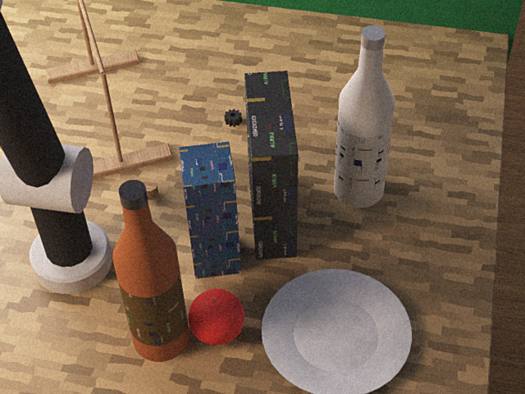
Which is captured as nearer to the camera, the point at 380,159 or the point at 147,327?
the point at 147,327

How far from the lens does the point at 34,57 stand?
1.581 m

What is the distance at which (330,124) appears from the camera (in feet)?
4.785

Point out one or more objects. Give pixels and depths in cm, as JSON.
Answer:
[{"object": "box", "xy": [211, 208], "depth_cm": 115.3}, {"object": "bottle", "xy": [364, 126], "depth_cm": 121.4}]

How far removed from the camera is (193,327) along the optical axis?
45.79 inches

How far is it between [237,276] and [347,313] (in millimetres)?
165

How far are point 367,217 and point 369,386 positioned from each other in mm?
288

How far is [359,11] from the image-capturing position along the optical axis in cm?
162.6

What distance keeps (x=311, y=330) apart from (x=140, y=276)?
27.8cm

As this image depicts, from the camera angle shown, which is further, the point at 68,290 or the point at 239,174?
the point at 239,174

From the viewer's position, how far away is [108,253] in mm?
1258

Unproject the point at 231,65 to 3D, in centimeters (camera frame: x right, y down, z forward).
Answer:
(-5.3, -22.8, 155.7)

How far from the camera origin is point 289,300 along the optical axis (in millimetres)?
1223

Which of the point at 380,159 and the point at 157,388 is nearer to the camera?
the point at 157,388

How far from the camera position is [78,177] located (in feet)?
3.682

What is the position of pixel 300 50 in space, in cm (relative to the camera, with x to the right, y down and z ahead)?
(6.7, -25.8, 157.9)

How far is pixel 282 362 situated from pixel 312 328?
2.78 inches

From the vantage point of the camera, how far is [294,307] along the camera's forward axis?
1220 millimetres
